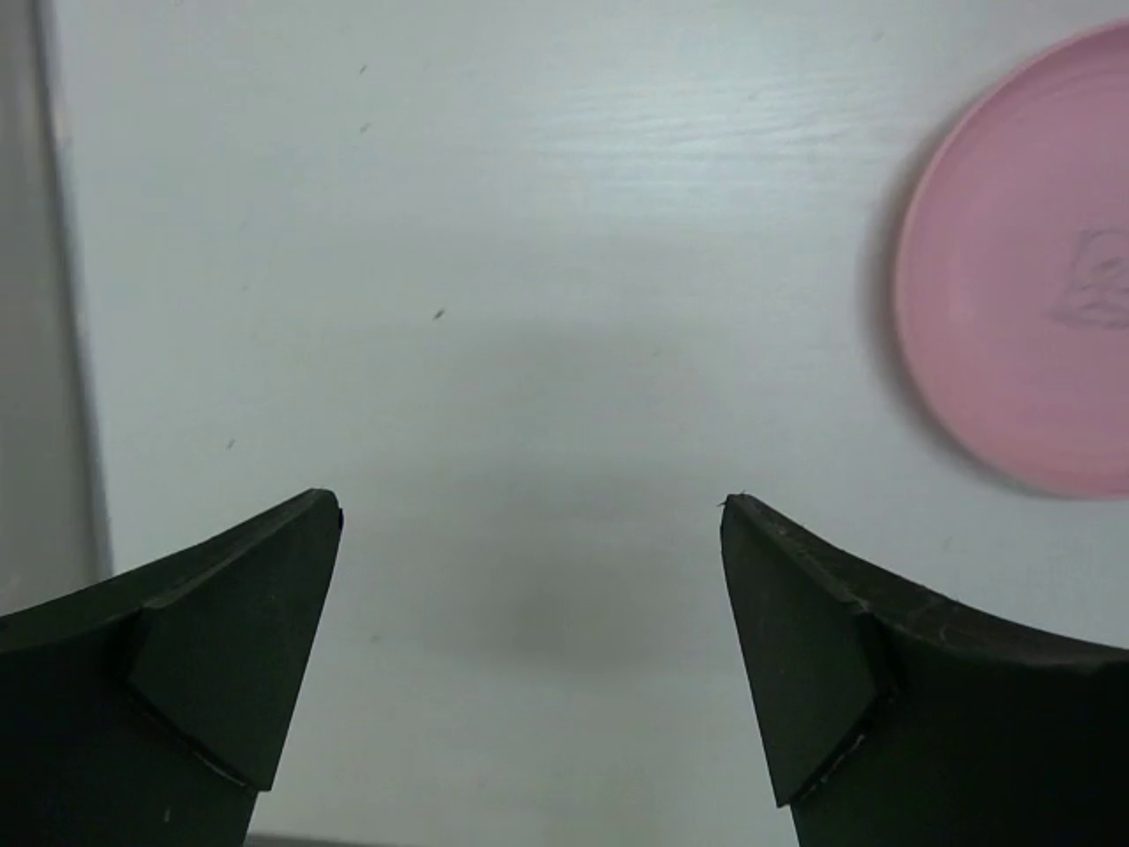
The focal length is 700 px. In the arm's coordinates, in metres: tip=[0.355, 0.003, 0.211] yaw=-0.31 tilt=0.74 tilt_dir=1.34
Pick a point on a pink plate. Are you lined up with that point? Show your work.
Pink plate: at (1024, 300)
Going straight down, the gripper lands at: (572, 405)
Offset right in the image ≈ 0.207 m
Offset up in the image ≈ 0.052 m
Image right, in the arm's axes = (cos(yaw), sin(yaw)) = (cos(-0.31), sin(-0.31)) = (0.952, -0.305)
Image up, in the arm's axes = (-sin(yaw), cos(yaw)) = (0.305, 0.952)
Move = offset right × image right + offset up × image up = 0.207 × (0.952, -0.305) + 0.052 × (0.305, 0.952) = (0.213, -0.014) m
Goal = tip + move = (0.355, 0.003) + (0.213, -0.014) = (0.568, -0.011) m
Distance to move = √(0.213² + (-0.014)²) = 0.213 m
Lined up (within 0.02 m)? 0.213 ≥ 0.02, so no
